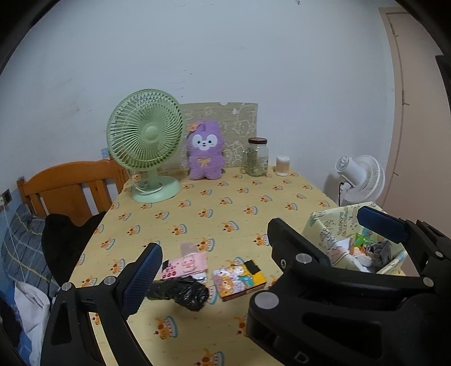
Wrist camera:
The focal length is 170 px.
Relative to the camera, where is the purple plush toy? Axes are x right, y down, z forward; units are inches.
(-3.0, -7.7, 23.3)
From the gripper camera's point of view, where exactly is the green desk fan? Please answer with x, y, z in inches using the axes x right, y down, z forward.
(-7.6, -6.2, 13.9)
